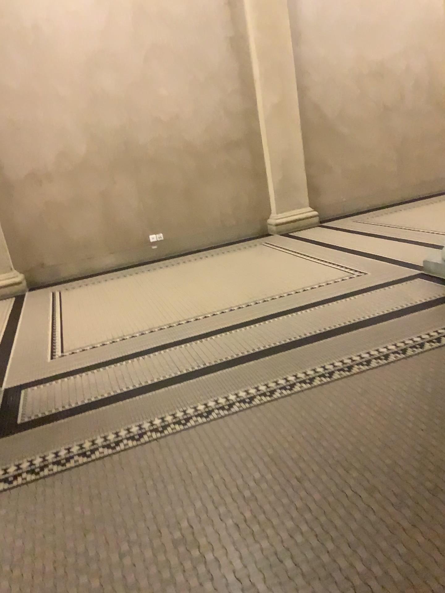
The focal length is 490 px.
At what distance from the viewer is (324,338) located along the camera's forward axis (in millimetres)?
3400

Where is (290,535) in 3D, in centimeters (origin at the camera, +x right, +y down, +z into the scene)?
(25, 88, 177)

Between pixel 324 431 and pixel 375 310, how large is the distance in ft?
5.33

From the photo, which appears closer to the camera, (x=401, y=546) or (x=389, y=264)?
(x=401, y=546)

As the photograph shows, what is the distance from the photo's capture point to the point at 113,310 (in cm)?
483

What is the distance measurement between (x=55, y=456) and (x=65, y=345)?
66.9 inches

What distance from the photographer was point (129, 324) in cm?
432

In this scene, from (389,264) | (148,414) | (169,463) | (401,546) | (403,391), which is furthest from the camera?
(389,264)

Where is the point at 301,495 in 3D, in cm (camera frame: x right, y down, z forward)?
(32, 82, 196)

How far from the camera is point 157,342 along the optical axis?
386 cm

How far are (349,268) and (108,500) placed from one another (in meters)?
3.34

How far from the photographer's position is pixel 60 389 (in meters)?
3.27

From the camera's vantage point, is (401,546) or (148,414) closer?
(401,546)

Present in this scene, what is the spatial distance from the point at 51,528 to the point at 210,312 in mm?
2528

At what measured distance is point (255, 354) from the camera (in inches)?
132

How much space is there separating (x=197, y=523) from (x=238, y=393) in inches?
38.1

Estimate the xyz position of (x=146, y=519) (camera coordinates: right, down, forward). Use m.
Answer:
(-0.30, 0.92, 1.97)

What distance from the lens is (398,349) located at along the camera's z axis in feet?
10.00

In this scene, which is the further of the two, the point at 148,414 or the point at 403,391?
the point at 148,414

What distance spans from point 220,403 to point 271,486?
0.74 m

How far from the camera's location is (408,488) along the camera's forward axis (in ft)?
6.21

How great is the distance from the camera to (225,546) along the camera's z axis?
69.7 inches

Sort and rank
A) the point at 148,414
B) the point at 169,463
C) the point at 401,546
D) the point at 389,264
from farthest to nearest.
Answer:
1. the point at 389,264
2. the point at 148,414
3. the point at 169,463
4. the point at 401,546
